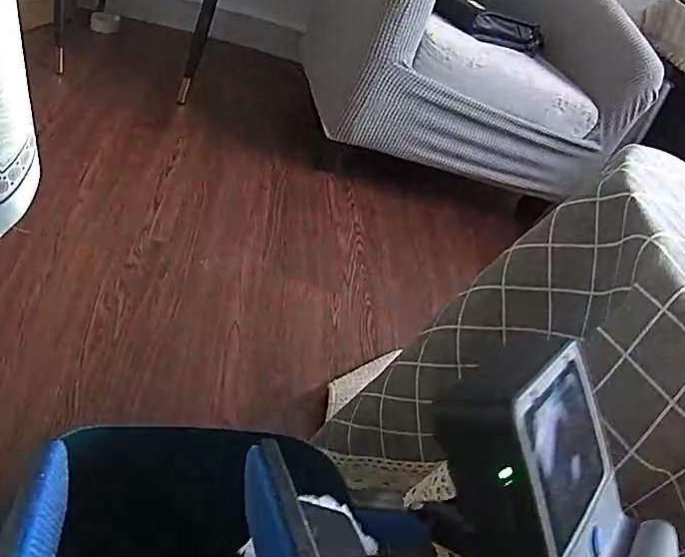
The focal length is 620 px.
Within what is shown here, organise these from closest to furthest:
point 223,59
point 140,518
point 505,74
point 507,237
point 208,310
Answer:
point 140,518 → point 208,310 → point 505,74 → point 507,237 → point 223,59

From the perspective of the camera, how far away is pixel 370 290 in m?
1.06

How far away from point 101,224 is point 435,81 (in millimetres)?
665

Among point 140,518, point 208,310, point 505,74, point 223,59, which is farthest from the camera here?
point 223,59

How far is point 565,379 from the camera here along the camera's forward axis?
0.20 metres

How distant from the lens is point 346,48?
1.15 meters

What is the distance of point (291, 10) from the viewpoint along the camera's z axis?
1613 mm

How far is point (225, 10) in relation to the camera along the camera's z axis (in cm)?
159.7

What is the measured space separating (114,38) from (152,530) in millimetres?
1372

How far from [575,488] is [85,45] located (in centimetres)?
154.9

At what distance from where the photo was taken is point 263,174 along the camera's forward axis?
1.21m

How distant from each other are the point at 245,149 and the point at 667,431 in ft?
3.61

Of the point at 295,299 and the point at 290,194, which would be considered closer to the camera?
the point at 295,299

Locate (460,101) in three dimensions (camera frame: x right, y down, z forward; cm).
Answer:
(24.3, -33.7, 115.4)

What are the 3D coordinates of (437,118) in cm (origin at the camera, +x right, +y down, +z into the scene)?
(19.8, -30.8, 117.6)

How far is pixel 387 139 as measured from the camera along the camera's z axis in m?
1.20

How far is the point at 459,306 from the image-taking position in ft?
1.68

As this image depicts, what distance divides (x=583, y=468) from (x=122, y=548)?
464 mm

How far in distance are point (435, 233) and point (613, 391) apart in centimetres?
99.6

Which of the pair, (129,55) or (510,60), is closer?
(510,60)

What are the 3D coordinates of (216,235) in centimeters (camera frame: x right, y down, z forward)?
(-20.9, -7.3, 101.2)

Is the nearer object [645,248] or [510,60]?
[645,248]

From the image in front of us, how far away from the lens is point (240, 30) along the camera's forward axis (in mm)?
1637
